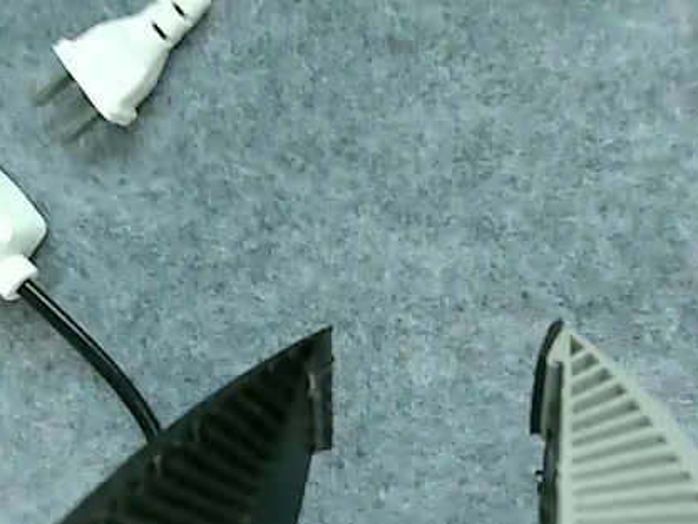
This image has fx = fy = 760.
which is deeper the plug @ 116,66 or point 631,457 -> plug @ 116,66
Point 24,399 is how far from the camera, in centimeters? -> 21
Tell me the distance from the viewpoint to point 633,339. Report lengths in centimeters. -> 17
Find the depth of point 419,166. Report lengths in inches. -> 7
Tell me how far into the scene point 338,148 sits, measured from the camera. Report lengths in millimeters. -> 179
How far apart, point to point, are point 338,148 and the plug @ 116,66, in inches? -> 2
